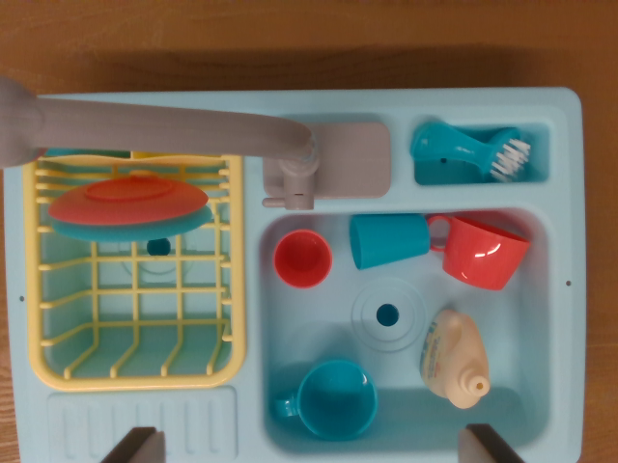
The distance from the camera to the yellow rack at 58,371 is 0.390 meters.
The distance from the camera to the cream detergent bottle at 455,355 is 0.394 meters.
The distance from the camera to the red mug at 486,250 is 0.414 meters.
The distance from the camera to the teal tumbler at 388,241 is 0.426 meters.
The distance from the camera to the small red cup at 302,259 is 0.460 meters.
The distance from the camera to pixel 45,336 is 0.393 meters.
